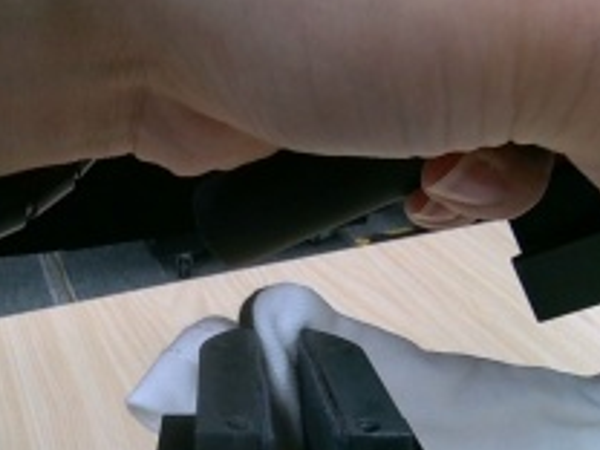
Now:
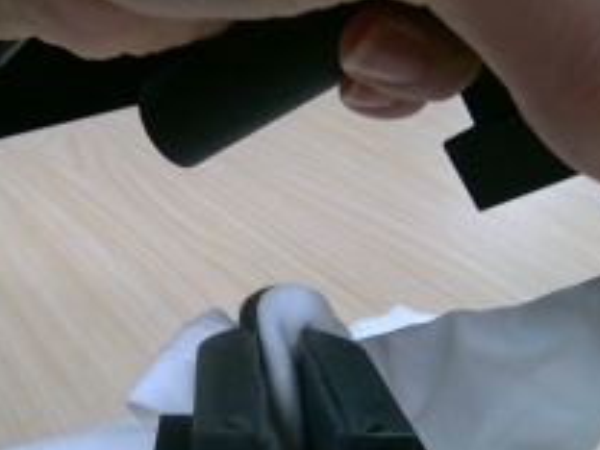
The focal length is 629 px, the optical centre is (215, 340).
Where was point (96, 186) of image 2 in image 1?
hidden
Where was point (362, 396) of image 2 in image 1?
on the gripper
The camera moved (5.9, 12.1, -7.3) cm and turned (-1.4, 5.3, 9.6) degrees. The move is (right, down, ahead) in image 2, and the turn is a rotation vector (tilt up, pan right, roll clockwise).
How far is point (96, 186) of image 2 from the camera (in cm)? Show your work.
In image 1: hidden, so can't triangulate
Estimated depth ≈ 40.0 cm
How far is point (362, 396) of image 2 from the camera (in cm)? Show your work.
In image 1: it moves with the camera, so can't triangulate
Estimated depth ≈ 8.3 cm
